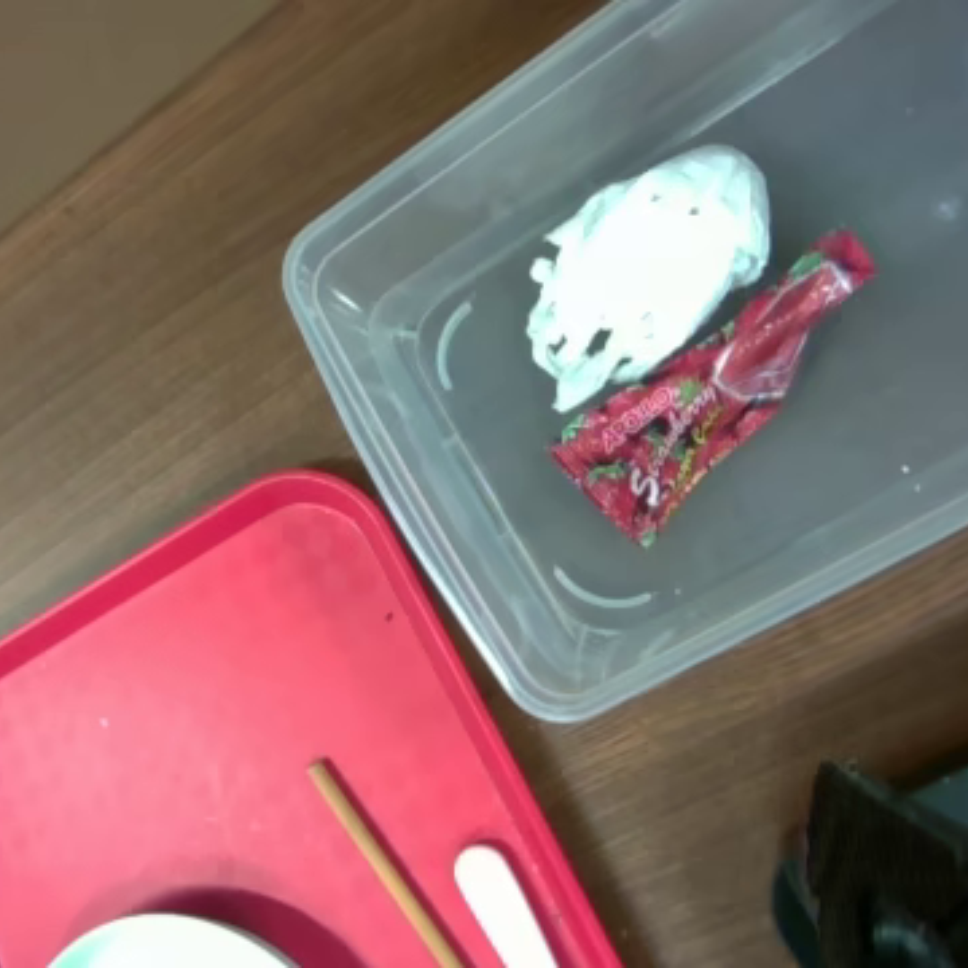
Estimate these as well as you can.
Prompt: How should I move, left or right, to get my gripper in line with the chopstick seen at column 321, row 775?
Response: left

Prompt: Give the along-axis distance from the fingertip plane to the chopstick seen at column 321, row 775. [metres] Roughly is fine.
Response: roughly 0.22 metres

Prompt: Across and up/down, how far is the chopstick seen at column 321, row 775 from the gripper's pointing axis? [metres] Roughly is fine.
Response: left: 0.03 metres; down: 0.20 metres

